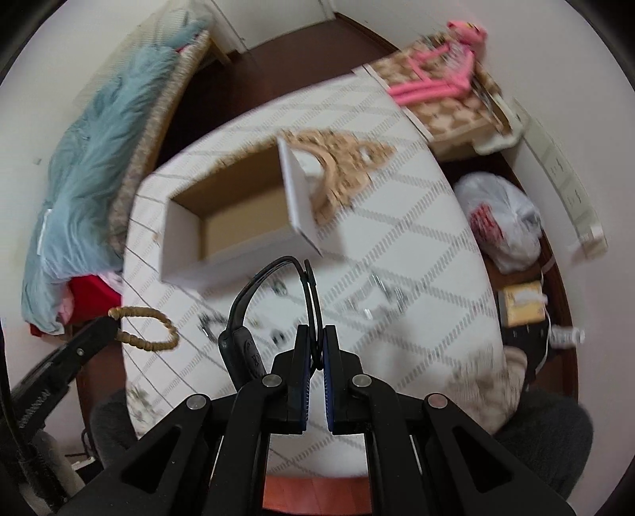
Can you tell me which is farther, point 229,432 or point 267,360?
point 267,360

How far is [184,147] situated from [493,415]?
1.688 m

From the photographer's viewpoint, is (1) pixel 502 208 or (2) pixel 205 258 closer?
(2) pixel 205 258

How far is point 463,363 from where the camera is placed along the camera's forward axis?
0.188 m

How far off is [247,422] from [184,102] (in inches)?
91.19

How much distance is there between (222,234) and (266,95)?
1.248 m

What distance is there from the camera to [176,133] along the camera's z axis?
4.317ft

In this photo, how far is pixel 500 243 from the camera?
44.8cm

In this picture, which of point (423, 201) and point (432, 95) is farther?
point (432, 95)

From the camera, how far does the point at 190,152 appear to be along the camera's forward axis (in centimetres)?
40.8

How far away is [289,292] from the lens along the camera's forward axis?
26.2cm

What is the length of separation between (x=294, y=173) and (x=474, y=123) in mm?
571

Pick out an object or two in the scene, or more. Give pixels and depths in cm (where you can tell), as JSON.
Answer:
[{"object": "black band", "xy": [250, 288]}, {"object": "white plastic bag", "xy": [504, 218], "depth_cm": 42.9}]

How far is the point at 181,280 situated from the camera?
0.247 metres

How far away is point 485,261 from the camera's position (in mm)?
569

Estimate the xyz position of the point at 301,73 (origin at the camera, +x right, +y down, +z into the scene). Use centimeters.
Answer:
(-8.3, -114.9, 109.2)

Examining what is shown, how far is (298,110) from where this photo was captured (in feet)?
1.115

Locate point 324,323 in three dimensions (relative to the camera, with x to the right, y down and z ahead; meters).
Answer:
(0.009, 0.053, 0.242)
